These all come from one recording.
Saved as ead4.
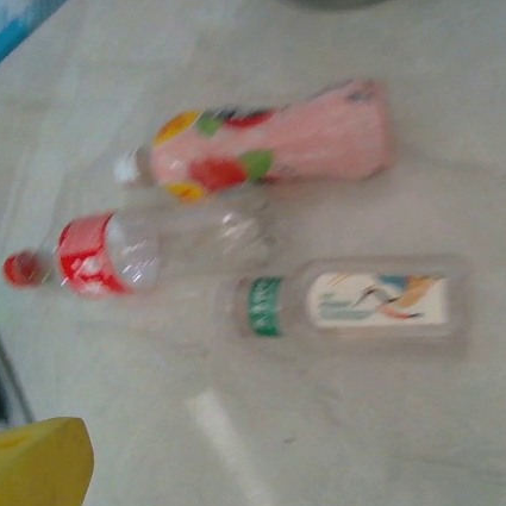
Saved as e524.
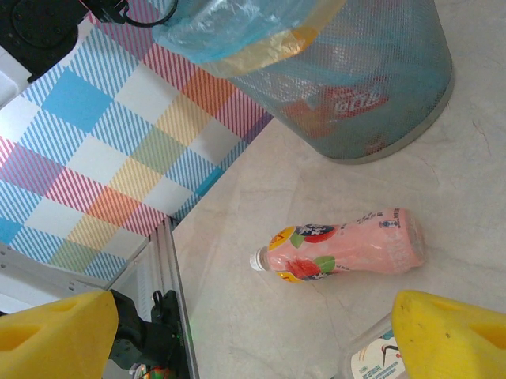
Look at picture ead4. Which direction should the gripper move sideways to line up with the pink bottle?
Right.
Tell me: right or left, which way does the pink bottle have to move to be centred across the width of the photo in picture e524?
Left.
